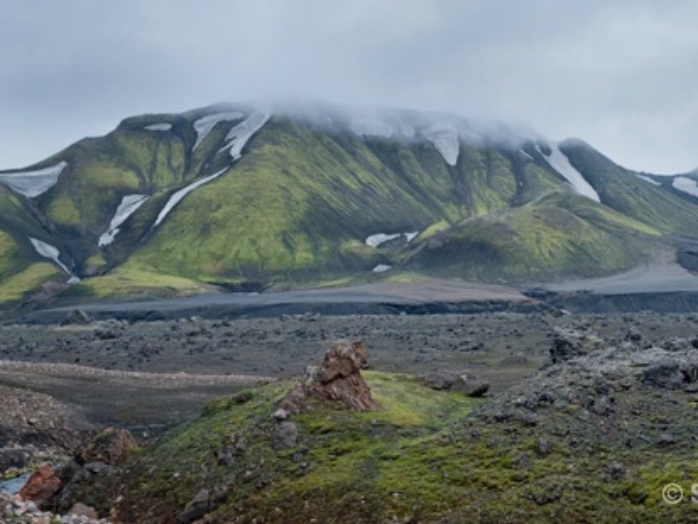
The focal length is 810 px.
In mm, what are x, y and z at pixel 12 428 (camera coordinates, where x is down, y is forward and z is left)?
(9990, 46799, 20113)

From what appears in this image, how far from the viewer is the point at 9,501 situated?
69.4ft

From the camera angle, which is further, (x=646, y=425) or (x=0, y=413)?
(x=0, y=413)

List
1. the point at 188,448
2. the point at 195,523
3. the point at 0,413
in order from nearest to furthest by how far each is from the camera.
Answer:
the point at 195,523, the point at 188,448, the point at 0,413

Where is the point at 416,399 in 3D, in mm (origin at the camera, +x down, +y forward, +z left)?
(6051, 36391, -2892)

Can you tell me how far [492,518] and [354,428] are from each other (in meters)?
8.24

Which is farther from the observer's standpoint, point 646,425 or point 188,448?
point 188,448

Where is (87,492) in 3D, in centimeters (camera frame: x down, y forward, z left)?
(933, 3190, 1057)

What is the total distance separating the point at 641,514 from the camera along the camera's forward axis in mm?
22415

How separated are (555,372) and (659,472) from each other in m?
11.5

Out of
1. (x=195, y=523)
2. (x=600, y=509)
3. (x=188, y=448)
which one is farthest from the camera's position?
(x=188, y=448)

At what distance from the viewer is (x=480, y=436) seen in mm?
28390

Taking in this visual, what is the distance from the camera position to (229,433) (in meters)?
31.9

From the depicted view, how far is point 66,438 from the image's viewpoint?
48.5 meters

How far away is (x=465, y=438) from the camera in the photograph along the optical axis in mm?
28424

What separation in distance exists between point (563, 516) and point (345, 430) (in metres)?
9.65

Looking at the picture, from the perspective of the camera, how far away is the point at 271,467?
2890 cm

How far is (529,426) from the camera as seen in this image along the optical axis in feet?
92.9

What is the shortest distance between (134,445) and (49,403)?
21.1 m

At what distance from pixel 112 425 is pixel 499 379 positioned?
3459 centimetres

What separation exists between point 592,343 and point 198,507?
26086 millimetres

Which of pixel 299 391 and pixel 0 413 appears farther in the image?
pixel 0 413

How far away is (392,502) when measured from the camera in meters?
25.1
